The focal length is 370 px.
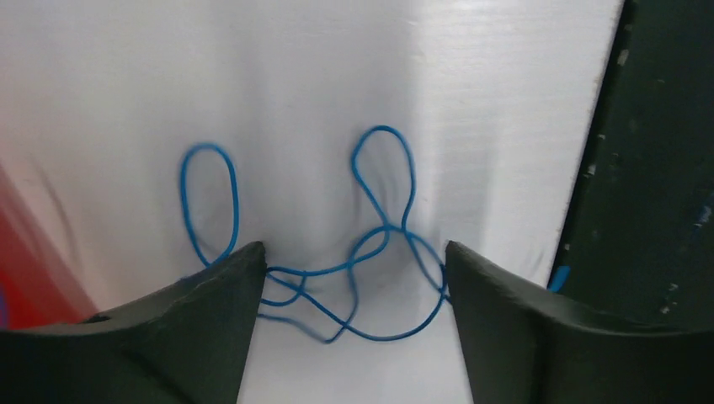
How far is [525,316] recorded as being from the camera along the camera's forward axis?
0.079m

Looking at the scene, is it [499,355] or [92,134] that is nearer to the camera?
[499,355]

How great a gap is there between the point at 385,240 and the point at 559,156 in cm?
7.8

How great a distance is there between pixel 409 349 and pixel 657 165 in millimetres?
142

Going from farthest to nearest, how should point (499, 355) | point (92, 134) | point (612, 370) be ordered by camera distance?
point (92, 134)
point (499, 355)
point (612, 370)

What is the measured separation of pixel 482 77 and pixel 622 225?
0.102m

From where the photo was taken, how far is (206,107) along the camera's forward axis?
12.4cm

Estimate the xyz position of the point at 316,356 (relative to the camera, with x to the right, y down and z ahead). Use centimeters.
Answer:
(-2.4, 7.8, 18.8)

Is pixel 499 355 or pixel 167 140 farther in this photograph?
pixel 167 140

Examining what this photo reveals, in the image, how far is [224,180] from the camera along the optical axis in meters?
0.137

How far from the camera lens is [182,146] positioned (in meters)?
0.129

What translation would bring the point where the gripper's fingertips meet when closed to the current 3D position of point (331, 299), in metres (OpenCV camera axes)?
(-0.013, 0.025, 0.021)

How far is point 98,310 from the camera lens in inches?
6.31

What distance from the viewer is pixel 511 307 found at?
0.085m

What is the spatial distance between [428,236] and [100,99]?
131mm

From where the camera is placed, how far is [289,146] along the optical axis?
133mm

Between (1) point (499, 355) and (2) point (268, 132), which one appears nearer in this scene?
(1) point (499, 355)

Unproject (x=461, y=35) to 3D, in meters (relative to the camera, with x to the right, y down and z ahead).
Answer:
(0.033, -0.057, 0.121)

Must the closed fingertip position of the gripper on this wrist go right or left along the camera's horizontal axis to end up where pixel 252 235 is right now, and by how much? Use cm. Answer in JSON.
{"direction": "left", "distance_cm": 4.4}

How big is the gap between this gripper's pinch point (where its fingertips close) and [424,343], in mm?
76

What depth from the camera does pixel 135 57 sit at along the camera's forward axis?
0.375ft

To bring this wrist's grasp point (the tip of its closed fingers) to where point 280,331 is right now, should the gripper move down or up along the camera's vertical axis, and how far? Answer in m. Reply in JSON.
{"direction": "down", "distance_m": 0.042}

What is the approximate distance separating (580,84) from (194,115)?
13.9cm

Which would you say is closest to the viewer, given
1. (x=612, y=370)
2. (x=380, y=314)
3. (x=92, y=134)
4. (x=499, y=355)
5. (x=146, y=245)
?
(x=612, y=370)

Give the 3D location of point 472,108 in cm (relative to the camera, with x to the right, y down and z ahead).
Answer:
(4.0, -3.5, 13.3)

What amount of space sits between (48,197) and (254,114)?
0.277 feet

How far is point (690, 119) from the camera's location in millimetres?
144
